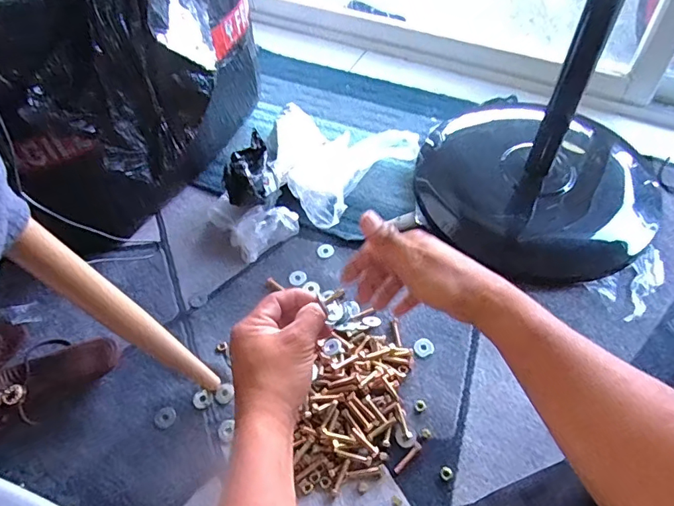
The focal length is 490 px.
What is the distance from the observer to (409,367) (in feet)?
2.027

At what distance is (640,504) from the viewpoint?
32.0 centimetres

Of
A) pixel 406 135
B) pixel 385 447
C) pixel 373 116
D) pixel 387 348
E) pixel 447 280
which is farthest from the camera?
pixel 373 116

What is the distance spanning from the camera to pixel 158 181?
0.603 metres

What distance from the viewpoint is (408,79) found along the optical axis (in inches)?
38.80

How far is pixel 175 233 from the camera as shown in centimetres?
76.9

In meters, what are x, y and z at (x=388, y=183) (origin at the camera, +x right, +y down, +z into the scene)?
(0.084, -0.113, 0.793)

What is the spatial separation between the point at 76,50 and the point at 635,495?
2.120 feet

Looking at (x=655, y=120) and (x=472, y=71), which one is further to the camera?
(x=472, y=71)

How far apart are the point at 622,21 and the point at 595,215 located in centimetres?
32.1

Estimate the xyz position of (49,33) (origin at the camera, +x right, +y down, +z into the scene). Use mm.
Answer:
(-304, -232, 515)

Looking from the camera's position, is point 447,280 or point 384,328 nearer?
point 447,280

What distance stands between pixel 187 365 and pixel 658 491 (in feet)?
1.413

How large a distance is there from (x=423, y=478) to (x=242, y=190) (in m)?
0.443

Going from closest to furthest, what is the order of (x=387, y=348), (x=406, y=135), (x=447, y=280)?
(x=447, y=280), (x=387, y=348), (x=406, y=135)

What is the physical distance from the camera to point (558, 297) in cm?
66.3

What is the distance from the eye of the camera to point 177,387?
622 mm

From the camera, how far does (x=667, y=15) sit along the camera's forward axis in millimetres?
725

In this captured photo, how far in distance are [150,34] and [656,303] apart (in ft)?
2.337

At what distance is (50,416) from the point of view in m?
0.615

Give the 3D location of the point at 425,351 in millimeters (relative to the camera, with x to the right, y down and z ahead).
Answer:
(114, 127, 631)

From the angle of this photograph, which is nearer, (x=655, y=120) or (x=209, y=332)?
(x=209, y=332)

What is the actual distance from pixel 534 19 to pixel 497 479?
5.278ft
